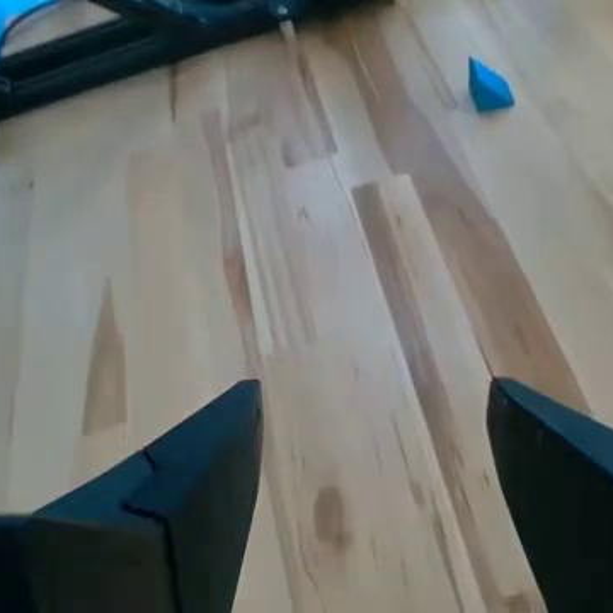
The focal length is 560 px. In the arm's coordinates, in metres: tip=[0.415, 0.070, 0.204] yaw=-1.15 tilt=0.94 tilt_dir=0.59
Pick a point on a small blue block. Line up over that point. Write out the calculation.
Small blue block: pixel (491, 91)
Spot straight below the gripper: (443, 558)
Error right in the picture ~ 0.070 m
Error up in the picture ~ 0.314 m
Picture right, in the arm's axes = (cos(yaw), sin(yaw)) = (cos(-1.15), sin(-1.15)) = (0.408, -0.913)
Picture up, in the arm's axes = (-sin(yaw), cos(yaw)) = (0.913, 0.408)
Move = error right * picture right + error up * picture up = 0.070 * (0.408, -0.913) + 0.314 * (0.913, 0.408) = (0.315, 0.064) m
Goal = tip + move = (0.415, 0.070) + (0.315, 0.064) = (0.730, 0.134) m
Length of the move = sqrt(0.315**2 + 0.064**2) = 0.321 m
Already lined up (within 0.02 m)? 0.321 >= 0.02, so no
